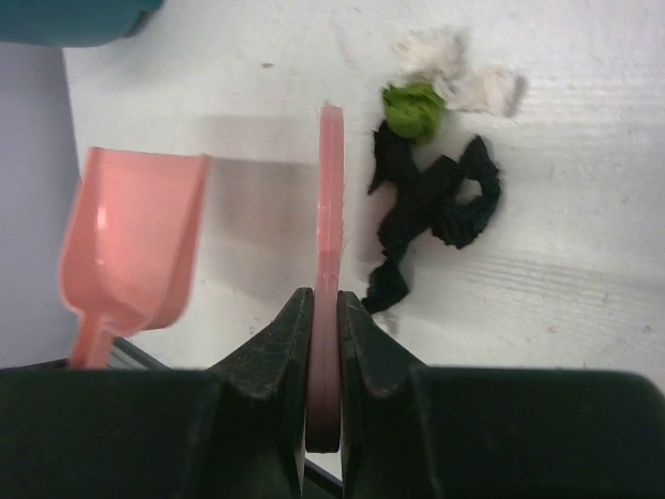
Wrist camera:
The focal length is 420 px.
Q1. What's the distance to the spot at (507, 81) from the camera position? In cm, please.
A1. 22.1 centimeters from the camera.

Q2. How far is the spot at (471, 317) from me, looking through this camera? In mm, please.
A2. It's 261 millimeters away.

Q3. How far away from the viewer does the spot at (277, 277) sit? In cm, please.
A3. Looks like 36.8 centimeters.

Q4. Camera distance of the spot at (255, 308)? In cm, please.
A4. 39.8 centimeters, roughly.

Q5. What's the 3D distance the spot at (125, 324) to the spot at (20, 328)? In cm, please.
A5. Roughly 46.3 centimeters in a straight line.

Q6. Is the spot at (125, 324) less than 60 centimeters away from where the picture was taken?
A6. Yep

